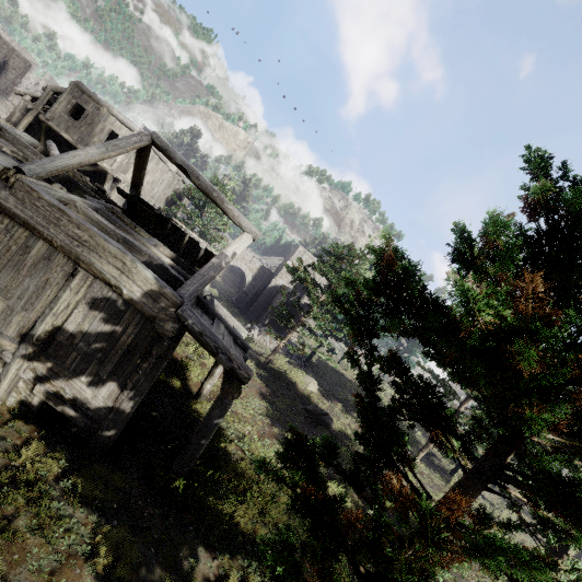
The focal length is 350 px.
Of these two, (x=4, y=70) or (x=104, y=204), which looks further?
(x=4, y=70)

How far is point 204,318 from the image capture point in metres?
9.41

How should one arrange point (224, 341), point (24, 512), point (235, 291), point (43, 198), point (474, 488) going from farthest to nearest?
point (235, 291) > point (224, 341) > point (43, 198) > point (24, 512) > point (474, 488)

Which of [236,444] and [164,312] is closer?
[164,312]

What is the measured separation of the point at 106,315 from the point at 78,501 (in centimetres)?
378

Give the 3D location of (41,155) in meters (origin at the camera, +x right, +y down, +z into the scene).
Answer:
(-9.53, -5.11, 13.09)

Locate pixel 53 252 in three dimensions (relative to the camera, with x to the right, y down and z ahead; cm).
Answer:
(-528, -85, 753)

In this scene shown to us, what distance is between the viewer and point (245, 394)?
635 inches

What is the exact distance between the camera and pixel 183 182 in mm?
27776

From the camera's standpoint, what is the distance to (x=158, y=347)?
7950 millimetres

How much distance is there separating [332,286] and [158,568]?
14.8m

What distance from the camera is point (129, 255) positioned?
7.90 metres

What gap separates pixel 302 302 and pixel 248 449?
27098mm

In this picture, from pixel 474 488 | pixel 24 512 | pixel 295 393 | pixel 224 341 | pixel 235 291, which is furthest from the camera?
pixel 235 291

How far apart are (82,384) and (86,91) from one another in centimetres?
2072

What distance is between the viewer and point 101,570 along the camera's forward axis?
17.8 feet

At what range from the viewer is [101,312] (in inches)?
306

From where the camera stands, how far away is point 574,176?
182 inches

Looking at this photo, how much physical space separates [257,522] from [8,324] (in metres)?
7.78

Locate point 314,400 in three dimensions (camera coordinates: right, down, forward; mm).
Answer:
(1384, 6811, 21352)

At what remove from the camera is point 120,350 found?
7.83 metres

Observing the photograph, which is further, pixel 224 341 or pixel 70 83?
pixel 70 83

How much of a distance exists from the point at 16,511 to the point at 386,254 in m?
7.13
